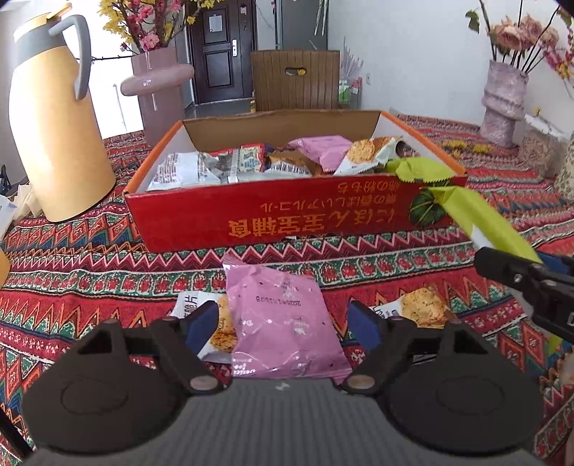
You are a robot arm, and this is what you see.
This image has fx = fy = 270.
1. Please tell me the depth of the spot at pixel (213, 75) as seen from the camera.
approximately 3.916 m
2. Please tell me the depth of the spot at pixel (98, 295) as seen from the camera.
approximately 0.203 m
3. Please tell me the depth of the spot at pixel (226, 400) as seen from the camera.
approximately 0.053 m
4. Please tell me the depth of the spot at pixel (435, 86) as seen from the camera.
approximately 0.952 m
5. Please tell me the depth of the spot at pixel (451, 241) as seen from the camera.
approximately 0.248 m
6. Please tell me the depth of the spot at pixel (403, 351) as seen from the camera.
approximately 0.073 m
